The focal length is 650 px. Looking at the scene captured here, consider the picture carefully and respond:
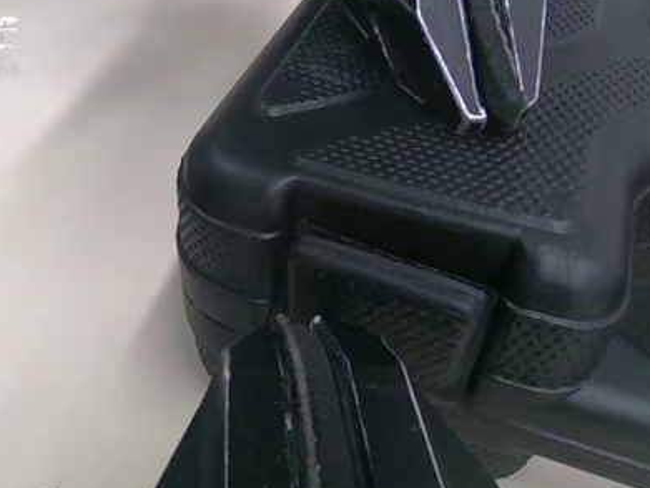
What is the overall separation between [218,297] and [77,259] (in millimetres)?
66

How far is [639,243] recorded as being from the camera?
11.9 centimetres

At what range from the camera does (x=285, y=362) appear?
0.264 ft

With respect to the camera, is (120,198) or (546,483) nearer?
(546,483)

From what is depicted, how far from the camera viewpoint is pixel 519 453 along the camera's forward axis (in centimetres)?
11.1

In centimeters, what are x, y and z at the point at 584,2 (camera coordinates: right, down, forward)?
(5.1, -4.8, 13.5)

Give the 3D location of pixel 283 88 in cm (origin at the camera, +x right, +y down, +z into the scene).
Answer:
(-0.7, -2.6, 10.9)

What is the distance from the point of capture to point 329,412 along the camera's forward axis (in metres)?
0.068

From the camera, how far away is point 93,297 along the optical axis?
150 millimetres

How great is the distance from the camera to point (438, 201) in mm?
92

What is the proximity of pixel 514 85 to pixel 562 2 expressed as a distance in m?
0.049

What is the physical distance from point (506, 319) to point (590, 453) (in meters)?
0.029

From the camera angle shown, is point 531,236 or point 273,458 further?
point 531,236

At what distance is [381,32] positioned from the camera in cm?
10.7

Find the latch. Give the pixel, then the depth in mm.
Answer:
[394, 304], 94 mm

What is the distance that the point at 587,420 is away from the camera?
98 mm

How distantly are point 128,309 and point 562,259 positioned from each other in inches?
3.87

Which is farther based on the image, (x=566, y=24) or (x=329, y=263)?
(x=566, y=24)
